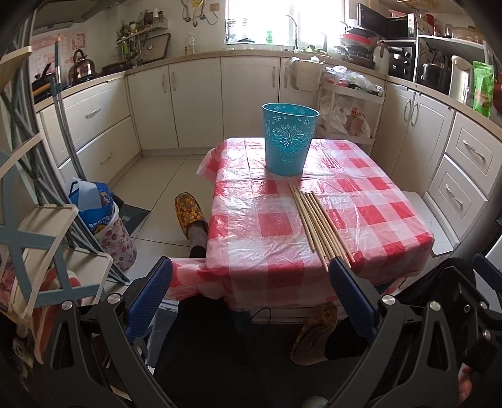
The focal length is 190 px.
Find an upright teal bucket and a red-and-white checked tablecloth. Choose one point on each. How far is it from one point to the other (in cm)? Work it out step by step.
Upright teal bucket: at (289, 139), depth ≈ 40.7 cm
Red-and-white checked tablecloth: at (269, 232), depth ≈ 33.2 cm
Gap across the image ≈ 20.0 cm
Depth gap = 40.7 - 33.2 = 7.5 cm
Straight-line distance = √(gap across the image² + depth gap²) = √(20.0² + 7.5²) = 21.4 cm
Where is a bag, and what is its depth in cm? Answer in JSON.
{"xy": [93, 206], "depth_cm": 54.4}
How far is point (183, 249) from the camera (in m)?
0.823
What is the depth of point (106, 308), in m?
0.057
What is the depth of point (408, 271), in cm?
32.9
